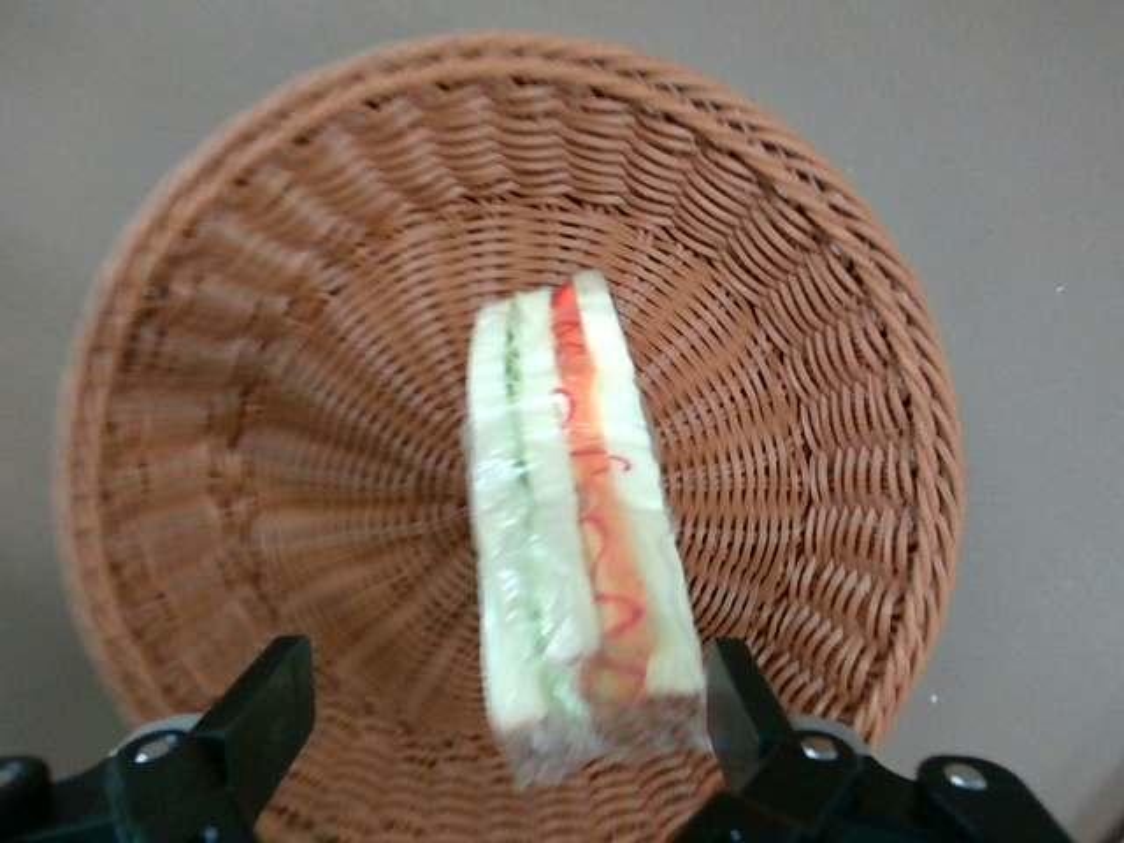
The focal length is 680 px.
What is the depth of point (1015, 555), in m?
0.274
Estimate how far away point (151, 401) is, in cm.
22.9
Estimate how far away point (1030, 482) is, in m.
0.270
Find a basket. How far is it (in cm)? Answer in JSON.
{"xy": [266, 352], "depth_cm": 25.2}
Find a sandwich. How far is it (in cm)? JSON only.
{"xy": [566, 547], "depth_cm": 16.5}
